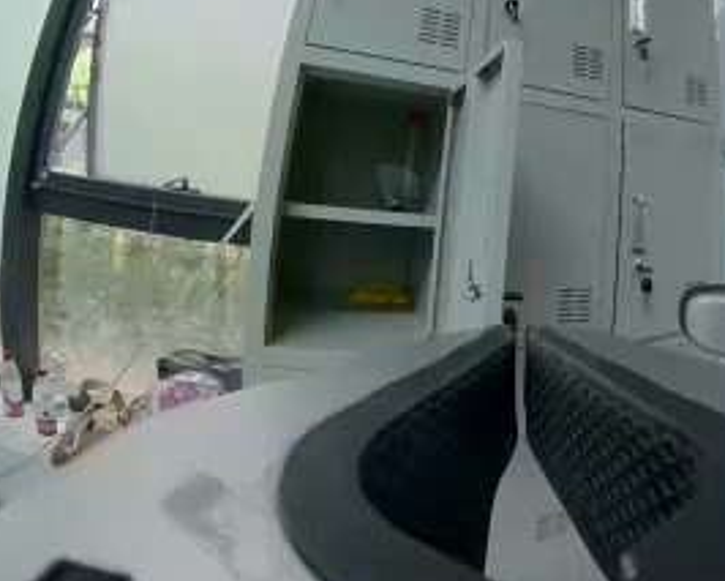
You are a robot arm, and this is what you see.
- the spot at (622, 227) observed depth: 65.0cm
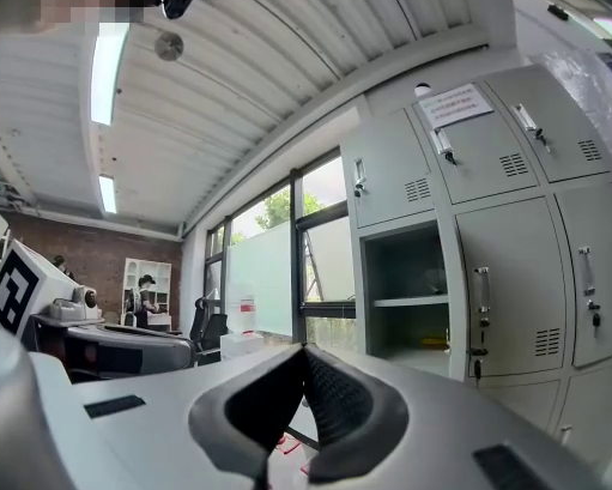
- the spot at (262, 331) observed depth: 194.4cm
